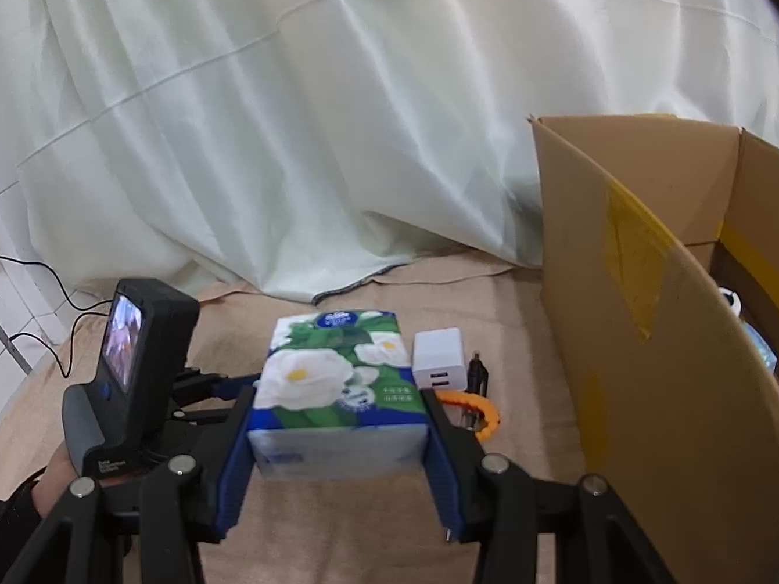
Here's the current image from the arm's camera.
(1) What's the grasp width for the flowered tissue box?
(a) 3 cm (b) 5 cm (c) 11 cm
Solution: (b) 5 cm
(2) closer one? the flowered tissue box / the beige cloth
(a) the flowered tissue box (b) the beige cloth
Solution: (a) the flowered tissue box
(3) The beige cloth located at (334, 573) from the flowered tissue box located at (337, 407), distance?
(a) 14 cm (b) 25 cm
Solution: (a) 14 cm
